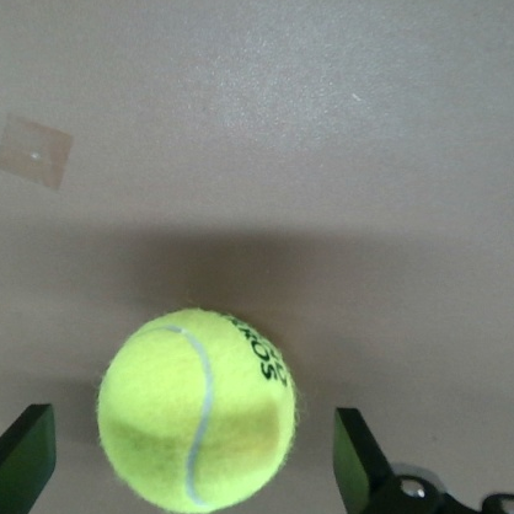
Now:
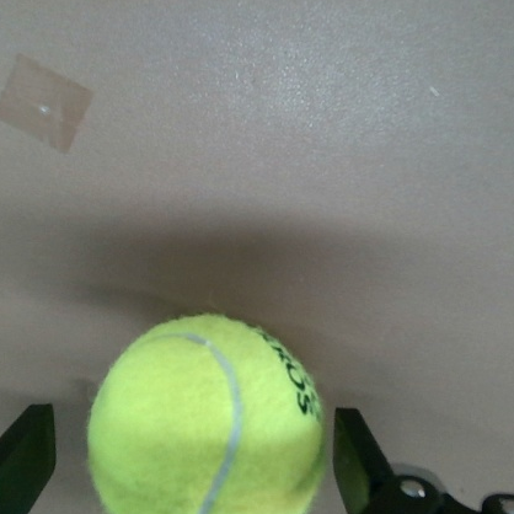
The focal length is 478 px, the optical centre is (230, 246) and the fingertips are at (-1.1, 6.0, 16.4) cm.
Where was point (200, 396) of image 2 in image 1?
[177, 372]
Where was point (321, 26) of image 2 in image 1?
[254, 55]
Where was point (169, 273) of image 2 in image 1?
[154, 279]
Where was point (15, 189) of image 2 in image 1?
[19, 225]
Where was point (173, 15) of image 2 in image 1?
[130, 64]
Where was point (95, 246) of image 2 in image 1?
[90, 262]
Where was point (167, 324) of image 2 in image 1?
[154, 320]
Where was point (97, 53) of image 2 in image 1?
[72, 104]
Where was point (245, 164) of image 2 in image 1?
[207, 179]
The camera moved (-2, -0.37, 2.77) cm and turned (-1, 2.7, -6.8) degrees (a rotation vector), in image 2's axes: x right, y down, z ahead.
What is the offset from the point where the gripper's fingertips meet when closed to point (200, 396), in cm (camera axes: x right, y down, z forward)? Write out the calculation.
In image 1: (177, 372)
Lens distortion: small
With the camera's turn undone = (177, 372) rotated by (1, -2.7, 6.8) degrees = (140, 355)
Parallax in x = 140 - 200 = -60 px
Pixels from centre = 140 - 230 = -90 px
Depth = (focal length * move right - pixels from centre * move ahead) / parallax = (478 * (-2) - (-90) * 2.77) / (-60) = (-956 - (-249.3)) / (-60) = -706.7 / (-60) = 11.8 cm
Right of the camera = (x - centre x) * depth / focal length = (200 - 230) * 11.8 / 478 = -0.7 cm
Down from the camera = (y - centre y) * depth / focal length = (396 - 246) * 11.8 / 478 = 3.7 cm
Offset = (right, down, depth) - fingertips = (-0.7, 3.7, 11.8) - (-1.1, 6.0, 16.4) = (0.4, -2.3, -4.6) cm
Between the fingers? no
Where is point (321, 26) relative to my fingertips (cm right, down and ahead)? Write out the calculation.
In image 1: (254, 55)
Lens distortion: small
With the camera's turn undone = (254, 55) rotated by (1, -2.7, 6.8) degrees = (255, 49)
Parallax in x = 255 - 321 = -66 px
Pixels from centre = 255 - 230 = 25 px
Depth = (focal length * move right - pixels from centre * move ahead) / parallax = (478 * (-2) - 25 * 2.77) / (-66) = (-956 - 69.25) / (-66) = -1025.25 / (-66) = 15.5 cm
Right of the camera = (x - centre x) * depth / focal length = (321 - 230) * 15.5 / 478 = 3.0 cm
Down from the camera = (y - centre y) * depth / focal length = (26 - 246) * 15.5 / 478 = -7.1 cm
Offset = (right, down, depth) - fingertips = (3.0, -7.1, 15.5) - (-1.1, 6.0, 16.4) = (4.1, -13.1, -0.9) cm
Between the fingers? no
